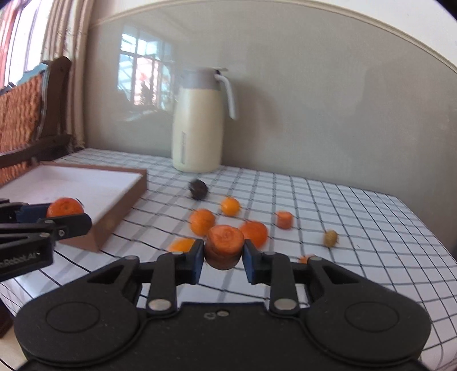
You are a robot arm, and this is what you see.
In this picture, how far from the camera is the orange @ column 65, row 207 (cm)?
15.2 cm
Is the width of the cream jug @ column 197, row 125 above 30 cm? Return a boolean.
false
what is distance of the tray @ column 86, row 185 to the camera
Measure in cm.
41.3 cm
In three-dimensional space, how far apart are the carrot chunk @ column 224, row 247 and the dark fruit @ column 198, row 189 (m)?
0.287 m
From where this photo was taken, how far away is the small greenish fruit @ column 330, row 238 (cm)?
29.0 cm
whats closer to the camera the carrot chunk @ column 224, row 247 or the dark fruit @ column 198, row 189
the carrot chunk
